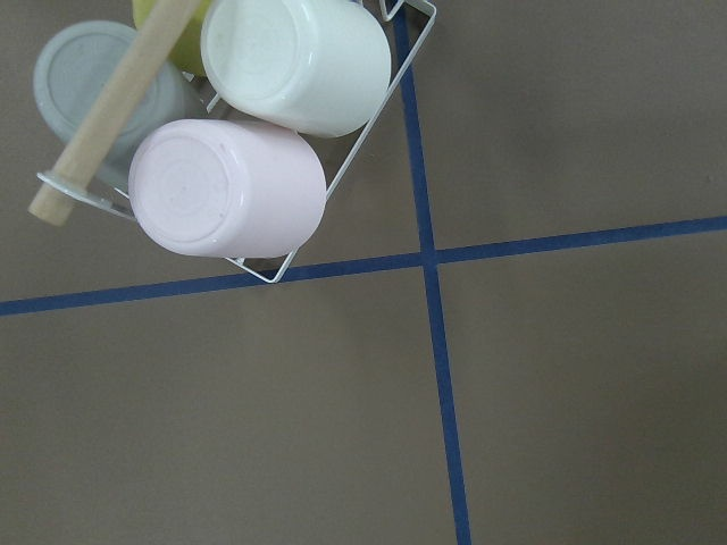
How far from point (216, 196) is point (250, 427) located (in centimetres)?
21.4

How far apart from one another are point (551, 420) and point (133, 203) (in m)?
0.307

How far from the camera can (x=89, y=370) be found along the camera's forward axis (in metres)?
0.383

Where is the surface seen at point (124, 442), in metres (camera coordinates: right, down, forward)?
(-0.173, 0.121, 0.382)

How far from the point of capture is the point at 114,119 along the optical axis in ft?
0.697

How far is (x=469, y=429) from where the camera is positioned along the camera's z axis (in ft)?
1.237

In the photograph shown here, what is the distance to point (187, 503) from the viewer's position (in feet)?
1.245

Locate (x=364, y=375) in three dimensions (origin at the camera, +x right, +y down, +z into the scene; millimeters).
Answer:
(0, 72, 380)

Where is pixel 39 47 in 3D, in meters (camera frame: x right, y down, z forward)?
(-0.242, -0.170, 0.391)

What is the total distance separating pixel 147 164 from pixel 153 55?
4.4 cm

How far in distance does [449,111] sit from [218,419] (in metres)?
0.278

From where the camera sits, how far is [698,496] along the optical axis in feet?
1.223

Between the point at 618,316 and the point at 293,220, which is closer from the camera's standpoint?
the point at 293,220

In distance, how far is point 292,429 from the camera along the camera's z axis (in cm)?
37.9

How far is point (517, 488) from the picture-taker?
37.5 centimetres

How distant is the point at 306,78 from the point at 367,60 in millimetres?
49

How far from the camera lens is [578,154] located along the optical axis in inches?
15.01

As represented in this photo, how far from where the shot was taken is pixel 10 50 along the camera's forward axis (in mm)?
391

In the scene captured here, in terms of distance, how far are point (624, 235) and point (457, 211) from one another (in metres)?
0.121

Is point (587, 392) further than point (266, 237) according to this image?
Yes

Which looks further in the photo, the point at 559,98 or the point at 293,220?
the point at 559,98
